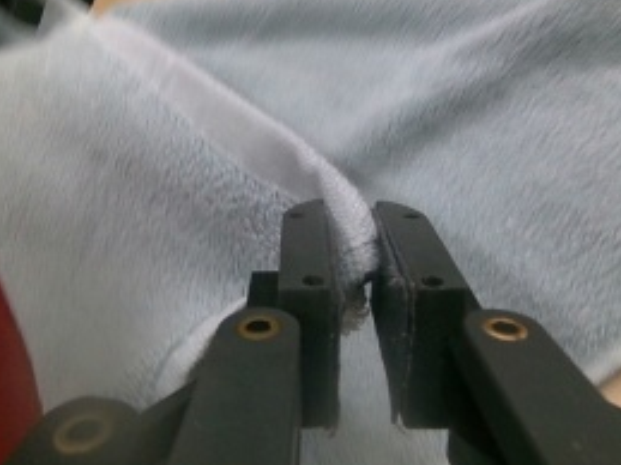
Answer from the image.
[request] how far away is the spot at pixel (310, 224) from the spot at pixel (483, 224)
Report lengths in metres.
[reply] 0.104
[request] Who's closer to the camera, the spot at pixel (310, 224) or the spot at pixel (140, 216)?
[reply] spot at pixel (310, 224)
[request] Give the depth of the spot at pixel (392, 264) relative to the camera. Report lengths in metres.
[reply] 0.087
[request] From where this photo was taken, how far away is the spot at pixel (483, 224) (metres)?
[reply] 0.183
